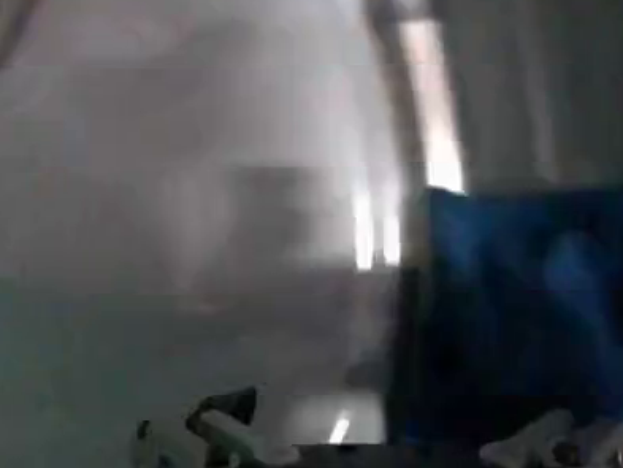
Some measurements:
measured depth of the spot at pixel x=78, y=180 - 163 millimetres.
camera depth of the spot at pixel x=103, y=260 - 165 millimetres.
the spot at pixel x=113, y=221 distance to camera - 165 millimetres.
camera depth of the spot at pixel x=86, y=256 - 164 millimetres.
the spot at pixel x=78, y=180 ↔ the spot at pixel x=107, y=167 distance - 9 millimetres.
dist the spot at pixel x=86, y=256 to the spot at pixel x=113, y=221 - 13 millimetres.
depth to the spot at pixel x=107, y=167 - 165 millimetres.
